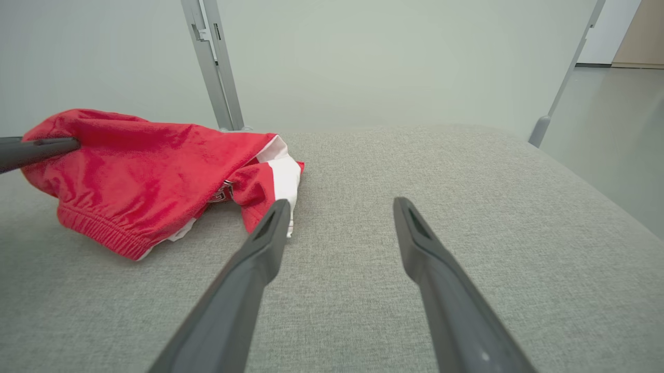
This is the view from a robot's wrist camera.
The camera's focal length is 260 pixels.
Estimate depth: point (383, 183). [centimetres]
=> I'd estimate 28.8 cm.
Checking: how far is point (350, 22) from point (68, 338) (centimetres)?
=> It comes to 71.3 cm.
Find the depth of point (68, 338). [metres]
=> Close to 0.159 m.
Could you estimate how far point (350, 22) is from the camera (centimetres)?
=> That's 61.6 cm.
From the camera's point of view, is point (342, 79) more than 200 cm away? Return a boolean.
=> False
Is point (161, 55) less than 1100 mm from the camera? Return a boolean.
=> True
